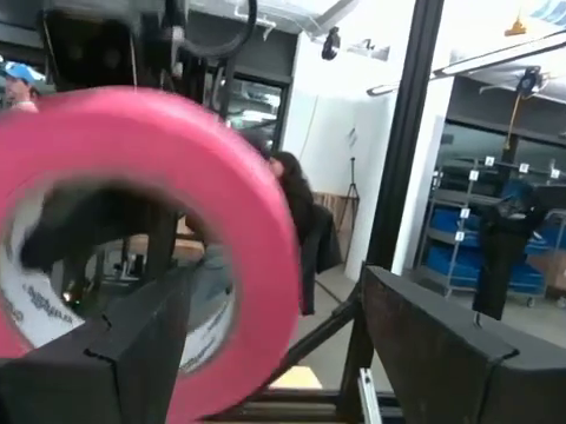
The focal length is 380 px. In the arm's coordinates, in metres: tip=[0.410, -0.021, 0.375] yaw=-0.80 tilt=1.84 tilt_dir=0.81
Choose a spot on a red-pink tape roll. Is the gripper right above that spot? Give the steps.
Red-pink tape roll: at (138, 137)
Spot straight below the gripper: (279, 282)
Gap right in the picture ≈ -0.044 m
Gap up in the picture ≈ -0.005 m (measured parallel to the ground, though from here the point appears above the landing spot)
Picture right, in the arm's axes = (cos(yaw), sin(yaw)) = (cos(-0.80), sin(-0.80)) = (0.697, -0.717)
Picture up, in the arm's axes = (-sin(yaw), cos(yaw)) = (0.717, 0.697)
Move = gap right × picture right + gap up × picture up = -0.044 × (0.697, -0.717) + (-0.005) × (0.717, 0.697) = (-0.034, 0.028) m
Goal = tip + move = (0.410, -0.021) + (-0.034, 0.028) = (0.376, 0.007) m
Distance to move = √((-0.034)² + 0.028²) = 0.044 m
Lined up (within 0.02 m)? 0.044 ≥ 0.02, so no
